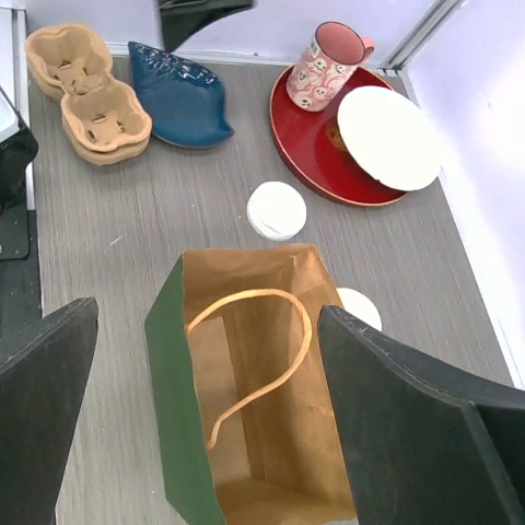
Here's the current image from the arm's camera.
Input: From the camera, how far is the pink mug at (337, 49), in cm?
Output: Around 65.6 centimeters
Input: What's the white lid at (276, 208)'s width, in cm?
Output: Around 9.0 centimeters
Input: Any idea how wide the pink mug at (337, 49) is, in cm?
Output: Around 7.9 centimeters
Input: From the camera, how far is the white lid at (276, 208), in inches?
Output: Around 25.2 inches
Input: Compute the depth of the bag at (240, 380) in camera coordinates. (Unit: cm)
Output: Around 55.4 centimeters
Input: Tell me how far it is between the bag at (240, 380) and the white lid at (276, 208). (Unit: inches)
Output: Around 10.0 inches
